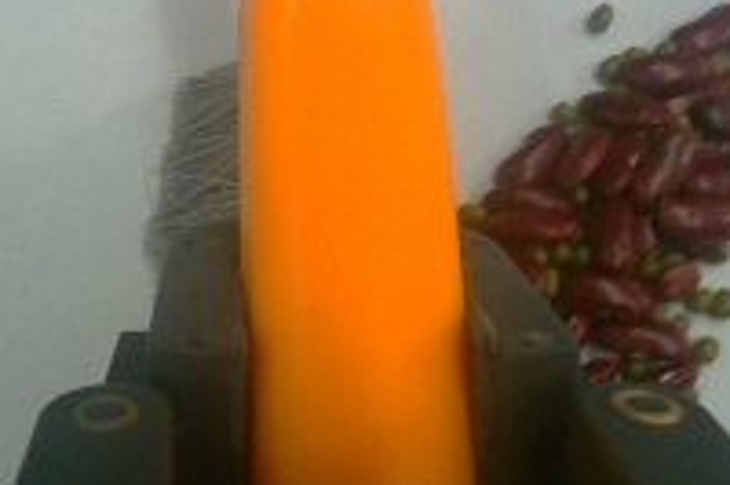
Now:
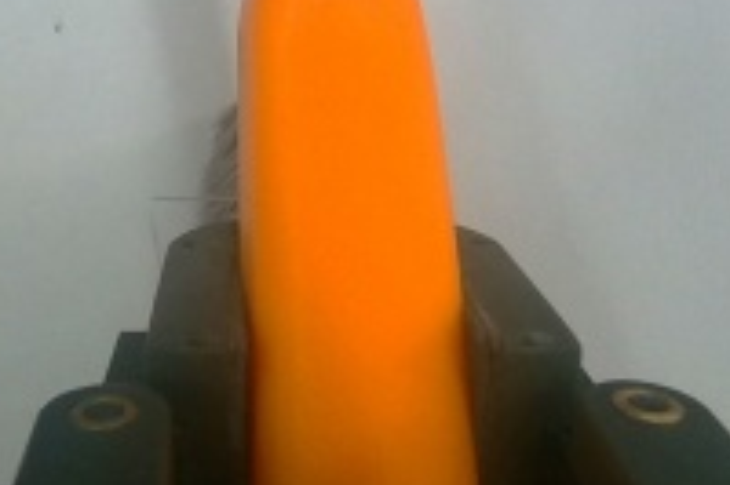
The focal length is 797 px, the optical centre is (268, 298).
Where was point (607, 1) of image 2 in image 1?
out of view
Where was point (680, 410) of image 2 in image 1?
on the gripper
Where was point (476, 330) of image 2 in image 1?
on the gripper
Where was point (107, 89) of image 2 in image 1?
out of view
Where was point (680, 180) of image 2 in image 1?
out of view
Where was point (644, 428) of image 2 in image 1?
on the gripper
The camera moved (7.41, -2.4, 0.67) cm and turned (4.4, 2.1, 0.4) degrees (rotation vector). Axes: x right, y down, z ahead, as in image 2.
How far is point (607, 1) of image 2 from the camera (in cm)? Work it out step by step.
In image 1: out of view, so can't triangulate
Estimated depth ~ 17.2 cm
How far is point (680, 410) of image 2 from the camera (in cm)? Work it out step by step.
In image 1: it moves with the camera, so can't triangulate
Estimated depth ~ 7.2 cm
